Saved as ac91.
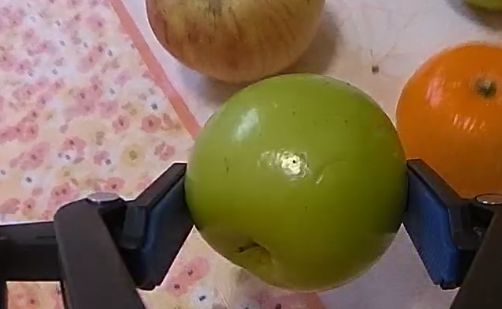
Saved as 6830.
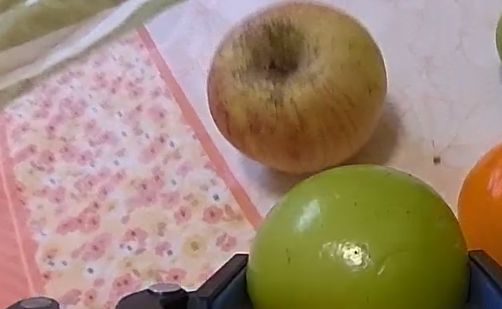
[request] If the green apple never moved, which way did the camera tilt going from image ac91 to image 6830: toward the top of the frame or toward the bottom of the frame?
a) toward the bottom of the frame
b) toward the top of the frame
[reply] b
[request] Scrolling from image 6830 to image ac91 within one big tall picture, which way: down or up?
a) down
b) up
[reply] a
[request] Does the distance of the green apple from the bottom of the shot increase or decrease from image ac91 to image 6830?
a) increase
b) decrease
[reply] b
